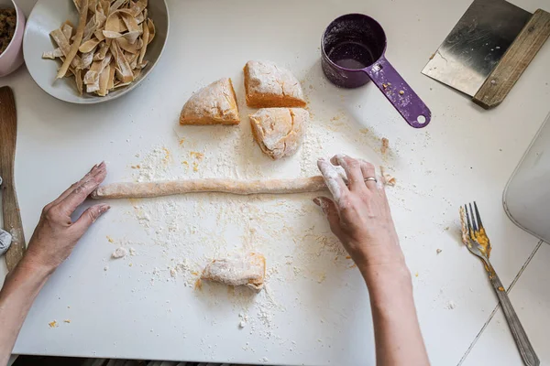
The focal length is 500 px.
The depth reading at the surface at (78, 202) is 62 cm.
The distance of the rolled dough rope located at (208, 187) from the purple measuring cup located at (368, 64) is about 26 cm.
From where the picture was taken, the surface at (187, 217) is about 64 cm away.
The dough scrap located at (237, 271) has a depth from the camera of 60 cm.
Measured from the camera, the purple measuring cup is 66 cm away.
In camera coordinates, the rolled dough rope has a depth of 63 cm.
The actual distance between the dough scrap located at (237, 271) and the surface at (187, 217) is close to 10 cm.
